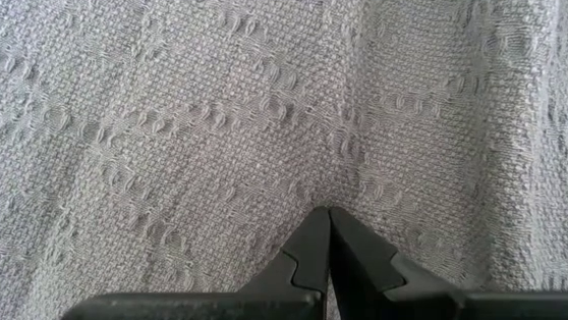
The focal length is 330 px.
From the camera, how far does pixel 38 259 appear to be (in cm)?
11.5

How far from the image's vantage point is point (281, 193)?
0.365ft

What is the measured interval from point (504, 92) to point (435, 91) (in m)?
0.020

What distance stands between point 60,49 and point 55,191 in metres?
0.048

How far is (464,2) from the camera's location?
0.109m

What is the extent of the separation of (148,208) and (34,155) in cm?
4.3

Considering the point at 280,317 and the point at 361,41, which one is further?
the point at 361,41

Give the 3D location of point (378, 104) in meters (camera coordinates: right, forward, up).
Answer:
(0.032, 0.111, 0.019)

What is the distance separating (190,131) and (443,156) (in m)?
0.085

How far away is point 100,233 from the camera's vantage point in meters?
0.113

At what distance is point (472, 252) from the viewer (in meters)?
0.102

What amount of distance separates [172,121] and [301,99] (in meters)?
0.045

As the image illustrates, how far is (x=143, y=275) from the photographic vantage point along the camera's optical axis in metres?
0.111

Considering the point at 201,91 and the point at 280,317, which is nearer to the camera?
the point at 280,317

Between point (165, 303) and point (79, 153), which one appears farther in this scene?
point (79, 153)

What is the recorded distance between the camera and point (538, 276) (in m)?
0.097

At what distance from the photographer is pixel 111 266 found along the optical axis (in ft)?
0.366

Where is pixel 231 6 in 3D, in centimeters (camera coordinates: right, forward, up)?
(-1.8, 11.7, 5.3)

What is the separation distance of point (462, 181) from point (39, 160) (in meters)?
0.141

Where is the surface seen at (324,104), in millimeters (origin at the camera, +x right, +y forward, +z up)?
(14, 112, 19)

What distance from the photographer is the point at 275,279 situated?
61mm
